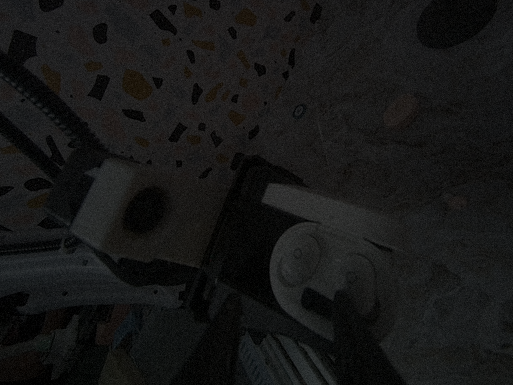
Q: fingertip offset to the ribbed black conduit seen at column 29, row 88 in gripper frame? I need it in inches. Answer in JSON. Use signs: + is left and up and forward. {"left_in": 5, "up_in": 3, "forward_in": 2}
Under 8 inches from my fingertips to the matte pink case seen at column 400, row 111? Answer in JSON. {"estimate": false}
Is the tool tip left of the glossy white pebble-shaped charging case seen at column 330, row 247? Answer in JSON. {"estimate": true}
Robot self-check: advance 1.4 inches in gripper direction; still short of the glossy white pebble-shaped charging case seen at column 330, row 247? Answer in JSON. {"estimate": false}
